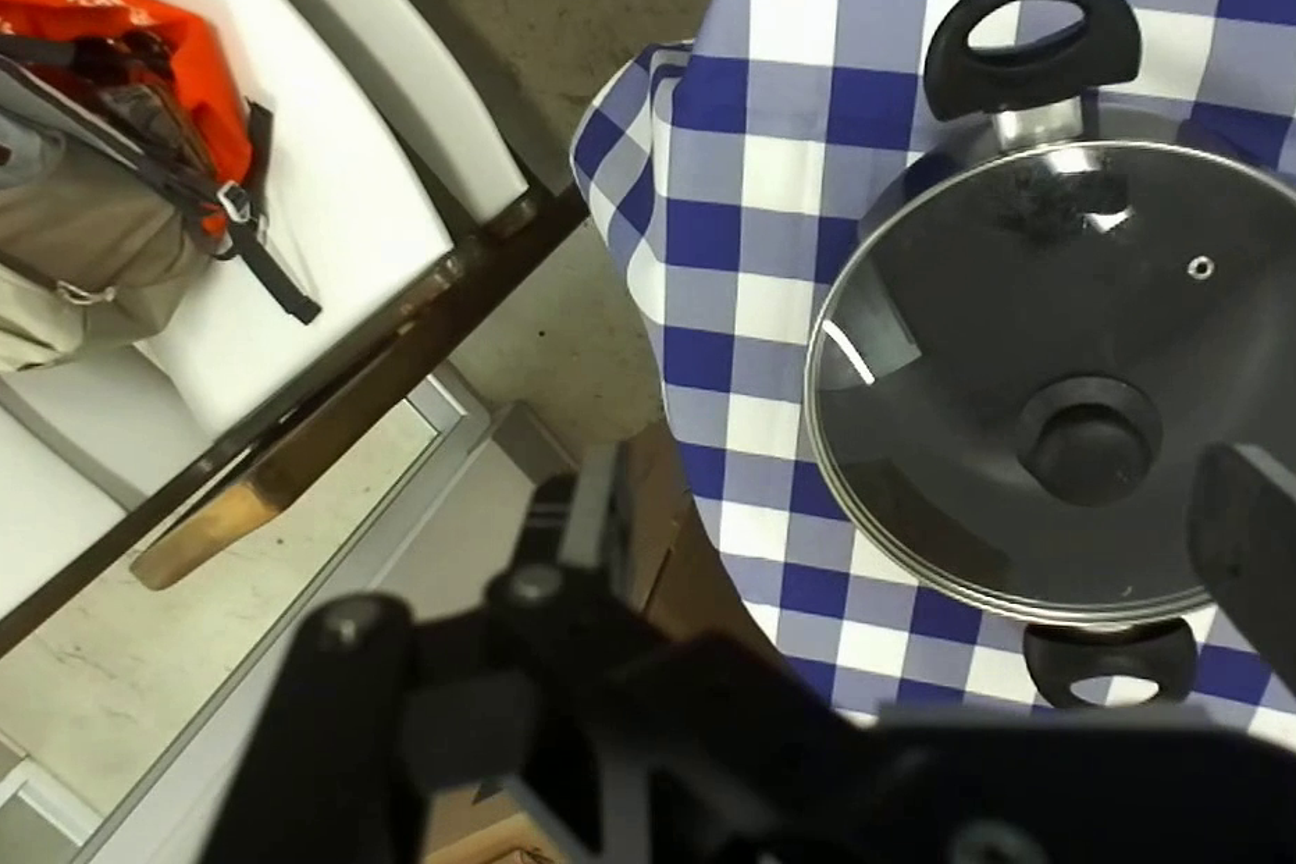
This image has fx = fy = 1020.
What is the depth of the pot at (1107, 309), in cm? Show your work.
Actual size ≈ 24.2 cm
Edges: (886, 553), (1243, 160)
Size in the image = √((1243 − 886)² + (553 − 160)²) = 531 px
Depth = focal length × actual size ÷ size in the image = 1020 × 24.2 ÷ 531 = 46.5 cm
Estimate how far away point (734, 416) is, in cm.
64.5
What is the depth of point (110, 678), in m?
2.238
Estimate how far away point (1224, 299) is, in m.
0.420
